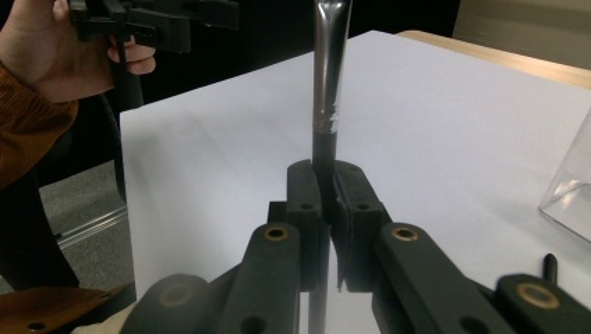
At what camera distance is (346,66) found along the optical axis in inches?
19.14

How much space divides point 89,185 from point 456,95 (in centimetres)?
149.9

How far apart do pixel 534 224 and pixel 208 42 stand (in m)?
0.826

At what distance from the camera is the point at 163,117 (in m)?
0.436

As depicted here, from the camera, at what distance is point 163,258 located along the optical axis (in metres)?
0.245

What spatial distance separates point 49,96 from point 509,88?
0.489m

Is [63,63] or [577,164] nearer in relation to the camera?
[577,164]

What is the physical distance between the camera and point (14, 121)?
10.11 inches

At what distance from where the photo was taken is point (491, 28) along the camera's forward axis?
4.548ft

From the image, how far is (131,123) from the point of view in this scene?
441 mm

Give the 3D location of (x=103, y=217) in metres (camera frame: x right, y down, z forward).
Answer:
(-0.747, 0.203, 1.175)

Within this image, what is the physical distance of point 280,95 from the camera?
0.438 metres

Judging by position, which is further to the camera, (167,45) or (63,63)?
(63,63)

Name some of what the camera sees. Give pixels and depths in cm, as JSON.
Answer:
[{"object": "brush", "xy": [331, 63], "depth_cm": 7.0}]

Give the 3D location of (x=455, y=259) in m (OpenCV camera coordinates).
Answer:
(0.110, 0.065, 0.208)

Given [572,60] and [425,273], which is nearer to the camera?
[425,273]

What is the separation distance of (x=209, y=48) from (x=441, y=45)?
1.927ft

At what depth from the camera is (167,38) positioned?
0.673ft
